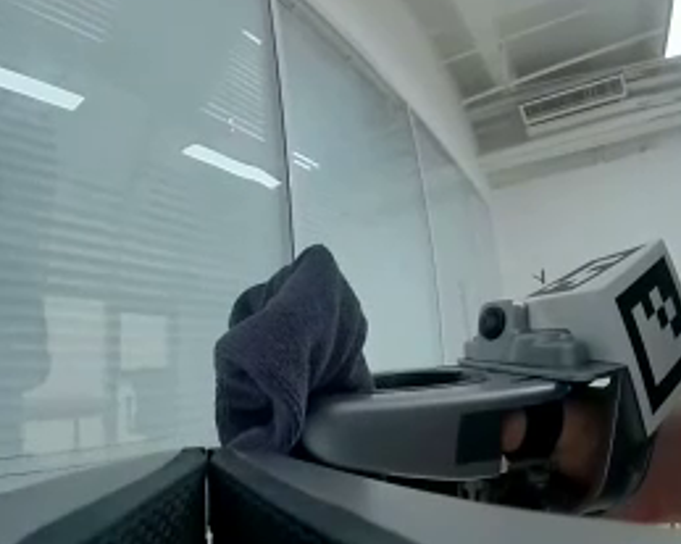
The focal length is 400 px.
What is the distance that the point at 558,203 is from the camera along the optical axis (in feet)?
11.213

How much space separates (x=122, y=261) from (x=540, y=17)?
331.4cm

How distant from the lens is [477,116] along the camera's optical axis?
3539mm

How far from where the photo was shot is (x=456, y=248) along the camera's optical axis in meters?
2.189

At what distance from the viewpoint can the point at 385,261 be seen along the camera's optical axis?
4.354ft

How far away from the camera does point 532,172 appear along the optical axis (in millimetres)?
3537

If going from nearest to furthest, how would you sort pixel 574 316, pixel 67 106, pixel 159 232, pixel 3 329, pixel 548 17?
pixel 574 316 → pixel 3 329 → pixel 67 106 → pixel 159 232 → pixel 548 17

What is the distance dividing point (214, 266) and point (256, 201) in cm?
19.8

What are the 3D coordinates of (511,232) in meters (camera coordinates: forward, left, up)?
(3.551, -1.490, 0.328)

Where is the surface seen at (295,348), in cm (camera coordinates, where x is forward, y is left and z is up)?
(13.2, 1.4, -2.5)

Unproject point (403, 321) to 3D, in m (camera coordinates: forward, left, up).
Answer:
(1.385, -0.213, -0.167)

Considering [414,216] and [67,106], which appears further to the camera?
[414,216]

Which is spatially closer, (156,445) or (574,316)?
(574,316)

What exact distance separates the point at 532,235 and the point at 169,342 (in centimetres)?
349.3

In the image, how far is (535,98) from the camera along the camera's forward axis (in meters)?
3.174

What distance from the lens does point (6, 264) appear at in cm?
36.3

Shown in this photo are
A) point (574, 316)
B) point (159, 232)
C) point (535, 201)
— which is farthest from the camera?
point (535, 201)

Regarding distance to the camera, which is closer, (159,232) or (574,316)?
(574,316)

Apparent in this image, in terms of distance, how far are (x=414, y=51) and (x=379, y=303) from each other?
70.97 inches

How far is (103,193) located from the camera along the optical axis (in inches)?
19.59

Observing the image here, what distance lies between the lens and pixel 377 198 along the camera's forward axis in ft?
4.457

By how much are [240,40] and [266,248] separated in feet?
1.690

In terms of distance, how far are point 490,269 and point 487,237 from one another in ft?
0.915
